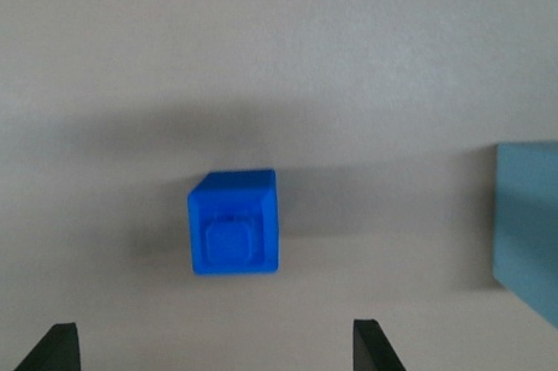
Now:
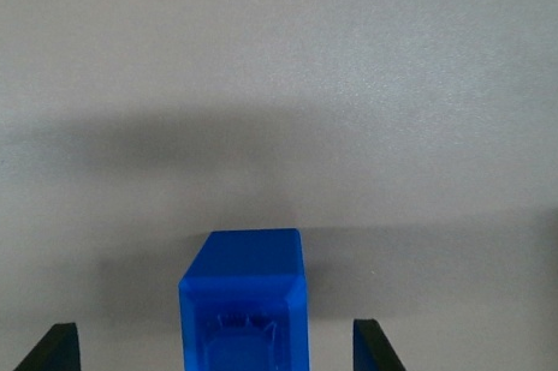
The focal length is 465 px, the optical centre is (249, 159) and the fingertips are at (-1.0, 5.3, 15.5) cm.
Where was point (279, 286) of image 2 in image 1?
[257, 195]
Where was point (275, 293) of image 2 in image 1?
[254, 200]
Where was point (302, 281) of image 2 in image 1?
[273, 193]
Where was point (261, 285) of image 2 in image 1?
[245, 195]
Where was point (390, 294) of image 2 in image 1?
[341, 217]
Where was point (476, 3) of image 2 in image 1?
out of view
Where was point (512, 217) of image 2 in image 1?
[431, 158]
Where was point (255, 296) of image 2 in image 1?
[240, 203]
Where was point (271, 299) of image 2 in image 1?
[251, 205]
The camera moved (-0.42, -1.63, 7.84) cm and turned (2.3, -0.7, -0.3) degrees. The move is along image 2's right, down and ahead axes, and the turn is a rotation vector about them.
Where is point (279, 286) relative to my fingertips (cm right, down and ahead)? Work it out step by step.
In image 1: (257, 195)
Lens distortion: small
With the camera's turn undone = (257, 195) rotated by (-2.3, 0.7, 0.3) degrees = (262, 214)
Shift in y = 214 - 286 = -72 px
Pixels from centre = 214 - 159 = 55 px
Depth = (focal length · move down - pixels from centre · move ahead) / shift = (465 · (-1.63) - 55 · 7.84) / (-72) = (-757.95 - 431.2) / (-72) = -1189.15 / (-72) = 16.5 cm
Right of the camera = (x - centre x) · depth / focal length = (279 - 249) · 16.5 / 465 = 1.1 cm
Down from the camera = (y - centre y) · depth / focal length = (286 - 159) · 16.5 / 465 = 4.5 cm
Offset = (right, down, depth) - fingertips = (1.1, 4.5, 16.5) - (-1.0, 5.3, 15.5) = (2.1, -0.8, 1.0) cm
Between the fingers? maybe
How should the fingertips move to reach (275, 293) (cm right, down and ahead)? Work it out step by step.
In image 1: (254, 200)
Lens distortion: small
With the camera's turn undone = (254, 200) rotated by (-2.3, 0.7, 0.3) degrees = (259, 219)
Shift in y = 219 - 293 = -74 px
Pixels from centre = 219 - 159 = 60 px
Depth = (focal length · move down - pixels from centre · move ahead) / shift = (465 · (-1.63) - 60 · 7.84) / (-74) = (-757.95 - 470.4) / (-74) = -1228.35 / (-74) = 16.6 cm
Right of the camera = (x - centre x) · depth / focal length = (275 - 249) · 16.6 / 465 = 0.9 cm
Down from the camera = (y - centre y) · depth / focal length = (293 - 159) · 16.6 / 465 = 4.8 cm
Offset = (right, down, depth) - fingertips = (0.9, 4.8, 16.6) - (-1.0, 5.3, 15.5) = (1.9, -0.5, 1.1) cm
Between the fingers? maybe
